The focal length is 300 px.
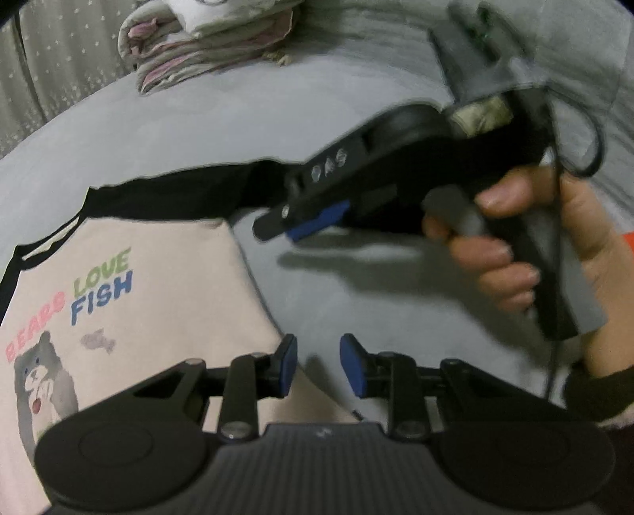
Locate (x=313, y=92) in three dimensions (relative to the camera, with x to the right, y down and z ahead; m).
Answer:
(-0.017, -0.303, 0.432)

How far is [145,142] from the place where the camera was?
15.18 inches

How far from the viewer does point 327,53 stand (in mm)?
579

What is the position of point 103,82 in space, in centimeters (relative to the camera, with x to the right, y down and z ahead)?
(-157.7, -136.2, 133.2)

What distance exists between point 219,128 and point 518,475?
46.4cm

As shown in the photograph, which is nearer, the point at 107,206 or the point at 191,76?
the point at 107,206

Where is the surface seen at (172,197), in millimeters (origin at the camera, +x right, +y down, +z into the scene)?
(-157, -78, 272)

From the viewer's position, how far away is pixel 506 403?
0.206ft

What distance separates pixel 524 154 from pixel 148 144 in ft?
1.58

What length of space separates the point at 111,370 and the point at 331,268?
0.615ft

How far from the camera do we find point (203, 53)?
0.58 metres

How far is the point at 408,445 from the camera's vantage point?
54mm

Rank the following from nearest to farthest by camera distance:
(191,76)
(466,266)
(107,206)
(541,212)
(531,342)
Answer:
(541,212), (466,266), (531,342), (107,206), (191,76)

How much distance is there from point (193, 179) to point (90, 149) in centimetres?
36.9

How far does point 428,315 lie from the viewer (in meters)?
0.20

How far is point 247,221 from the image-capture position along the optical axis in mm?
260

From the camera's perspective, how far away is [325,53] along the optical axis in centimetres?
57.8

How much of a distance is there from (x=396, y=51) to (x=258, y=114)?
1.111 feet

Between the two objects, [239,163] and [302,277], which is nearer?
[302,277]

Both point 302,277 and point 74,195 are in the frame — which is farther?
point 74,195

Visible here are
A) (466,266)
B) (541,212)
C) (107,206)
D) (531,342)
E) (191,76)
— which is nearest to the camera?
(541,212)

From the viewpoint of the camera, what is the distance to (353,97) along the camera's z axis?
0.41m

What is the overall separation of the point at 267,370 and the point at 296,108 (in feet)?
1.34
